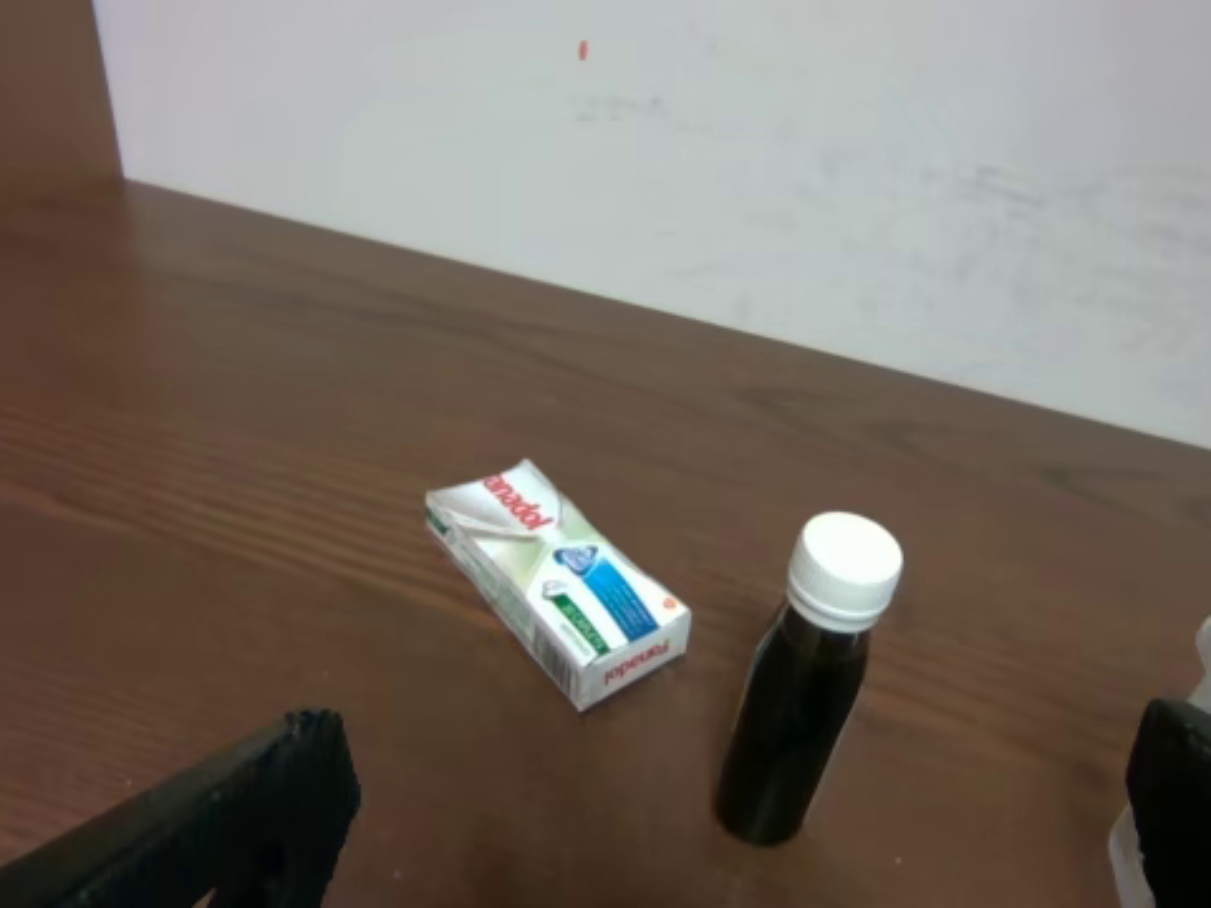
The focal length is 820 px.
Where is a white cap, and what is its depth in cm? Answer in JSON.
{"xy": [848, 553], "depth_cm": 22.2}
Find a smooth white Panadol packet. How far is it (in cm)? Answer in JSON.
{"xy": [596, 619], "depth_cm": 29.5}
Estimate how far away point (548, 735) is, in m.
0.29
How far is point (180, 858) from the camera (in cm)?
6.7
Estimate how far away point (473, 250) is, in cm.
61.8
